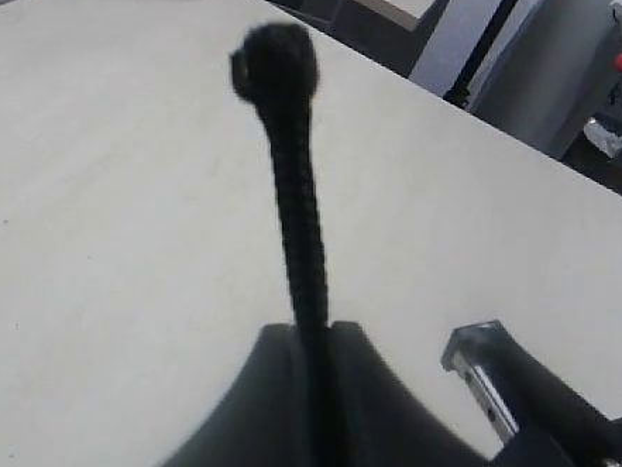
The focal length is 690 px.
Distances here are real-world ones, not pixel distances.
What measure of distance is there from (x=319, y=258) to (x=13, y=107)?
1.487 ft

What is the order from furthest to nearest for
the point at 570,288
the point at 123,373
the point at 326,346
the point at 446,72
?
the point at 446,72 > the point at 570,288 > the point at 123,373 > the point at 326,346

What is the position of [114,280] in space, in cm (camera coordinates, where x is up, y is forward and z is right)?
(-2.8, 41.4, -11.7)

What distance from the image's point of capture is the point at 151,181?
1.633 feet

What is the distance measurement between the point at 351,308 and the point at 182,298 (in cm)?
12.1

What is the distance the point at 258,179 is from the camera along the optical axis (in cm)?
55.3

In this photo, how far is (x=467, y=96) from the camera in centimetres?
106.2

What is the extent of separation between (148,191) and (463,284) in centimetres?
25.5

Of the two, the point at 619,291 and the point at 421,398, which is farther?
the point at 619,291

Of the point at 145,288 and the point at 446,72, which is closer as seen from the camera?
the point at 145,288

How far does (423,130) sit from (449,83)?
1.154 ft

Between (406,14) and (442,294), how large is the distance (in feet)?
2.33

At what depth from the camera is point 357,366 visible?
97 mm

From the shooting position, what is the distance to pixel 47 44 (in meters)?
0.58

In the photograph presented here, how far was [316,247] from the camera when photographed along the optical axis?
0.11m

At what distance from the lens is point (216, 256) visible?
1.529 feet

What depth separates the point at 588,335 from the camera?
1.876 ft

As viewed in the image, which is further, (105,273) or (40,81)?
(40,81)

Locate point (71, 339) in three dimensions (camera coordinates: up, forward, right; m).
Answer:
(-0.056, 0.371, -0.127)

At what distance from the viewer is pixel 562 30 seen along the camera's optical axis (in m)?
2.41

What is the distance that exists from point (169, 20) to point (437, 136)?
0.31m

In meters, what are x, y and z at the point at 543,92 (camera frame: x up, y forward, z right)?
(0.513, 2.529, 0.846)

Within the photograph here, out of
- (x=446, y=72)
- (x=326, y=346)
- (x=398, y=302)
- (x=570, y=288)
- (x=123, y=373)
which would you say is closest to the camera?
(x=326, y=346)
